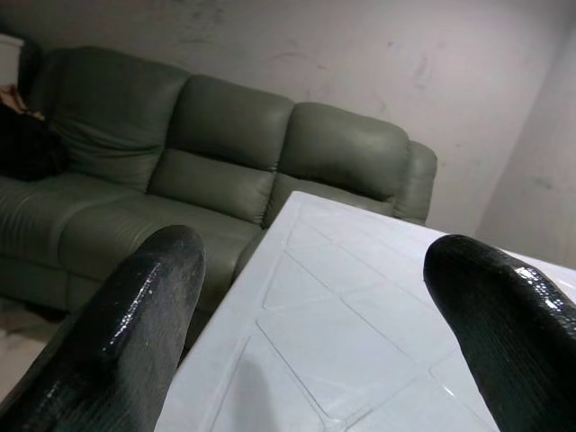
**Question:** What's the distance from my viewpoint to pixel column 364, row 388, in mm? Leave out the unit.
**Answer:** 262

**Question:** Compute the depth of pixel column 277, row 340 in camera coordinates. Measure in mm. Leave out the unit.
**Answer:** 289

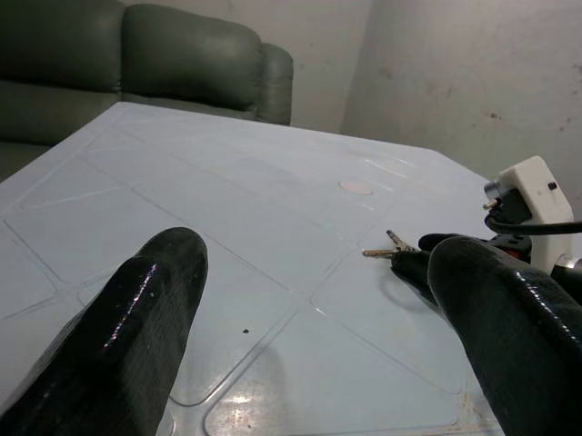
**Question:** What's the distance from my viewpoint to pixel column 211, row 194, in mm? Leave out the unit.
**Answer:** 410

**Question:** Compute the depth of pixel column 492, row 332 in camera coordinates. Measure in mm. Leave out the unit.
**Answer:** 76

